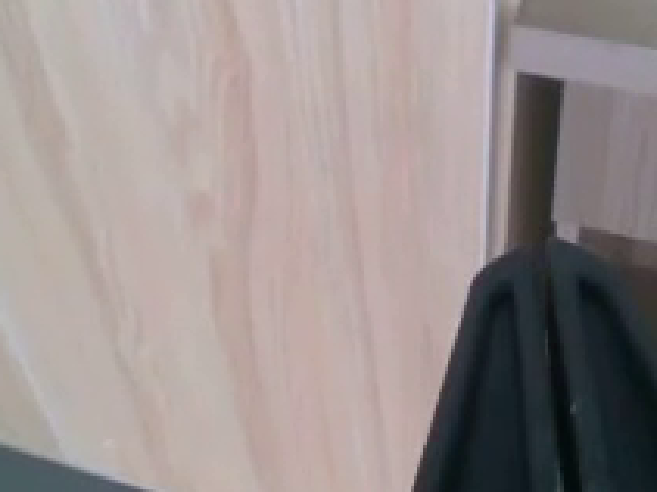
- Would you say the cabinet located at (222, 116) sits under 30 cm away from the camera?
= No.
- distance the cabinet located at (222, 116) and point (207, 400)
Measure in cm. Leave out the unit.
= 30.2
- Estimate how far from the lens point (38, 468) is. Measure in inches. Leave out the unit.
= 42.0
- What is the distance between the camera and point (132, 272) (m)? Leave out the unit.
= 0.768
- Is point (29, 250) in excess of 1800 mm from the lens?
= No.
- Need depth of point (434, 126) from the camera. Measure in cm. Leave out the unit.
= 58.5
